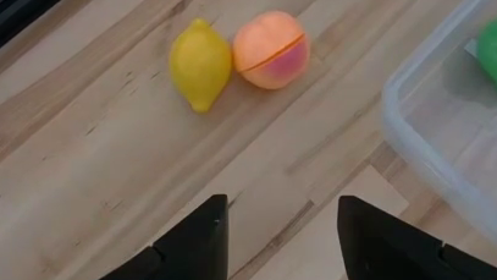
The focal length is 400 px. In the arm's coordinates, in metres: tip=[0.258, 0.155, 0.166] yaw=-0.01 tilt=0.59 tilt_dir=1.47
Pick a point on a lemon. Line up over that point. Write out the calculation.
Lemon: at (202, 58)
Spot straight below the gripper: (250, 233)
Offset right in the image: about -0.034 m
Offset up in the image: about 0.111 m
Image right, in the arm's axes = (cos(yaw), sin(yaw)) = (cos(-0.01), sin(-0.01)) = (1.000, -0.010)
Image up, in the arm's axes = (-sin(yaw), cos(yaw)) = (0.010, 1.000)
Move = offset right * image right + offset up * image up = -0.034 * (1.000, -0.010) + 0.111 * (0.010, 1.000) = (-0.033, 0.111) m
Target = tip + move = (0.258, 0.155) + (-0.033, 0.111) = (0.225, 0.266) m
Distance to move = sqrt((-0.033)^2 + 0.111^2) = 0.116 m
Lined up before moving (within 0.02 m)? 0.116 >= 0.02, so no
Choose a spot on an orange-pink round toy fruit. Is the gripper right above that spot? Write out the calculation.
Orange-pink round toy fruit: at (269, 42)
Spot straight below the gripper: (250, 233)
Offset right in the image: about 0.010 m
Offset up in the image: about 0.120 m
Image right, in the arm's axes = (cos(yaw), sin(yaw)) = (cos(-0.01), sin(-0.01)) = (1.000, -0.010)
Image up, in the arm's axes = (-sin(yaw), cos(yaw)) = (0.010, 1.000)
Move = offset right * image right + offset up * image up = 0.010 * (1.000, -0.010) + 0.120 * (0.010, 1.000) = (0.011, 0.120) m
Target = tip + move = (0.258, 0.155) + (0.011, 0.120) = (0.269, 0.275) m
Distance to move = sqrt(0.011^2 + 0.120^2) = 0.121 m
Lined up (within 0.02 m)? 0.121 >= 0.02, so no
